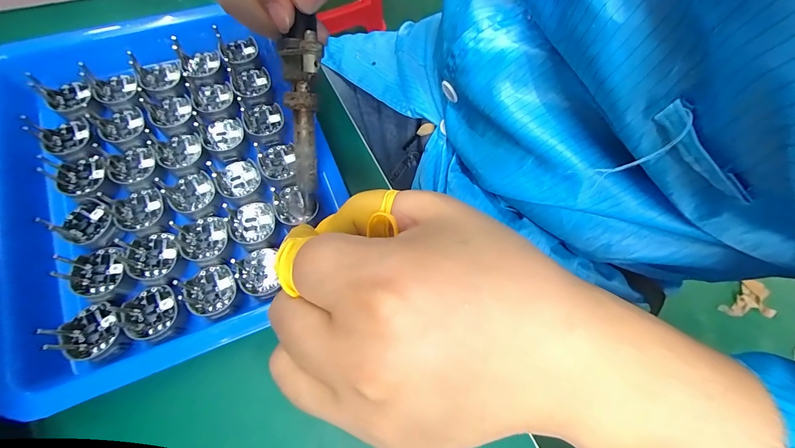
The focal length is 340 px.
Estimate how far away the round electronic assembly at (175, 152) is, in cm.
20.5
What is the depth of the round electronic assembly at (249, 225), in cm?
19.7
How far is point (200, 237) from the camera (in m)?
0.188
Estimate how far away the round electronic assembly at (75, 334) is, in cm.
16.5
